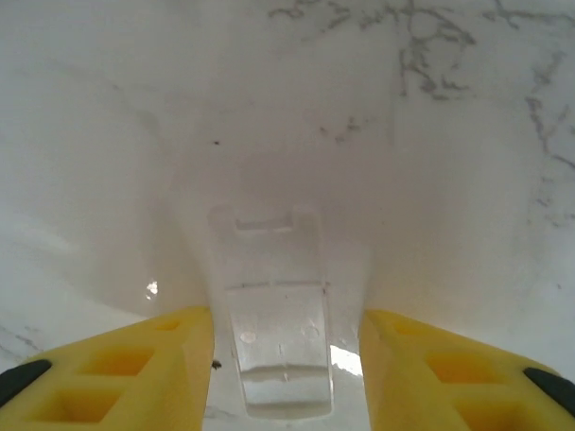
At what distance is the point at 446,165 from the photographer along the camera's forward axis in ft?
0.25

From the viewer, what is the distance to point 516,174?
0.08 meters

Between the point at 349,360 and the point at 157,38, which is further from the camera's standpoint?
the point at 349,360

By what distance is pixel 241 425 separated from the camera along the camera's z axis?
0.11 m

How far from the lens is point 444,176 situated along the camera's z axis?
0.08 m

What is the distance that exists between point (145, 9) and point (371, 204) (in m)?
0.06

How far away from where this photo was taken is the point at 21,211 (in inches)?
3.32

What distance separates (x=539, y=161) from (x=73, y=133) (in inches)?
3.85

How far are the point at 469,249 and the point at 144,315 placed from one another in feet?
0.27

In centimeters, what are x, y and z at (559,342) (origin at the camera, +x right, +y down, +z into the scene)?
(6.9, 3.2, 9.4)

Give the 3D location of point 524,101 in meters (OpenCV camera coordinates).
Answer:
(0.046, -0.022, 0.072)

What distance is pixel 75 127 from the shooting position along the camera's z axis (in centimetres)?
7.6

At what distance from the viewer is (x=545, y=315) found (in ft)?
0.30

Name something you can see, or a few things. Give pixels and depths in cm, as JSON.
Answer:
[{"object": "white battery cover", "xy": [281, 340], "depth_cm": 9.6}]

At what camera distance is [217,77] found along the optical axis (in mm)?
72

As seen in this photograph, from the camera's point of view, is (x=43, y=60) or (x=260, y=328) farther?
(x=260, y=328)

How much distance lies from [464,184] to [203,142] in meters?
0.06
